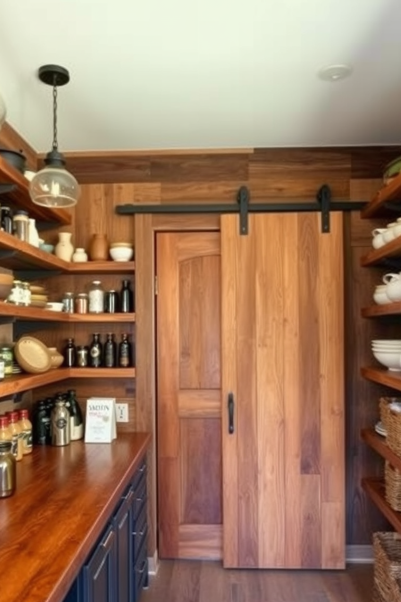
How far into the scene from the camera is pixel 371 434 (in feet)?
7.90

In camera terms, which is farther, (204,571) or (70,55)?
(204,571)

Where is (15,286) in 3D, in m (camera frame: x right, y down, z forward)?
(-0.88, -0.07, 2.10)

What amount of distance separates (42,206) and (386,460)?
217cm

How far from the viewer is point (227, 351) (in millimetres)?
2603

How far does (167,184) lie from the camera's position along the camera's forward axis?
2.79 m

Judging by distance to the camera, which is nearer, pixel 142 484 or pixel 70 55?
pixel 70 55

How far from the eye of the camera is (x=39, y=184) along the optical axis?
1811mm

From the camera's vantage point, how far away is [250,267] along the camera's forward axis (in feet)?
8.63

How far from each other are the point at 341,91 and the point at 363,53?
0.29 meters

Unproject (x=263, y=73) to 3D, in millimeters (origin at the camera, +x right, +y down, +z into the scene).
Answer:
(272, -977, 1951)

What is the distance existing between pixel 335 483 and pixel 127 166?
2.30 metres

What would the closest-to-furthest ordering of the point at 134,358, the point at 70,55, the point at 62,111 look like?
1. the point at 70,55
2. the point at 62,111
3. the point at 134,358

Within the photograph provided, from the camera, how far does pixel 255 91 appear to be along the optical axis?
210cm

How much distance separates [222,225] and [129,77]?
0.97 meters

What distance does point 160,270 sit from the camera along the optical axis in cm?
275

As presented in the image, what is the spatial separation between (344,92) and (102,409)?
2.01 m

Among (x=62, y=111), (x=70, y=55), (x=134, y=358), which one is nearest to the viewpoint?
(x=70, y=55)

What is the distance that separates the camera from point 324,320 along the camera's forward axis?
261 cm

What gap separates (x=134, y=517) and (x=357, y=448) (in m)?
1.41

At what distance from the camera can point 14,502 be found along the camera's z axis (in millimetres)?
1577

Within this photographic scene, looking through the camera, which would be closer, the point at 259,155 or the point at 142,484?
the point at 142,484

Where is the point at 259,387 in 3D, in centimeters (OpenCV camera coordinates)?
(35, 51, 260)
